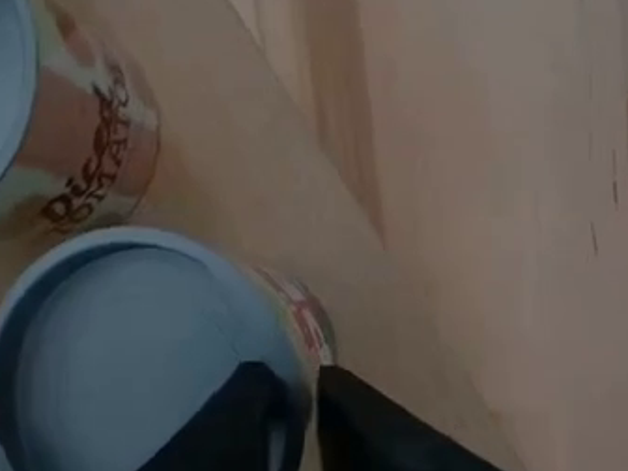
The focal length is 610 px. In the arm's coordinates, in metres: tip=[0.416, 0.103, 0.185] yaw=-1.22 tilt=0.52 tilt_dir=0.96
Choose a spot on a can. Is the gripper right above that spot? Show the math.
Can: pixel (137, 367)
Going straight down, the gripper lands at: (396, 358)
Gap right in the image ≈ -0.030 m
Gap up in the image ≈ 0.007 m
Image right, in the arm's axes = (cos(yaw), sin(yaw)) = (cos(-1.22), sin(-1.22)) = (0.344, -0.939)
Image up, in the arm's axes = (-sin(yaw), cos(yaw)) = (0.939, 0.344)
Move = gap right * image right + gap up * image up = -0.030 * (0.344, -0.939) + 0.007 * (0.939, 0.344) = (-0.004, 0.031) m
New position = tip + move = (0.416, 0.103) + (-0.004, 0.031) = (0.412, 0.134) m
Length of the move = sqrt((-0.004)^2 + 0.031^2) = 0.031 m
Lined up (within 0.02 m)? 0.031 >= 0.02, so no
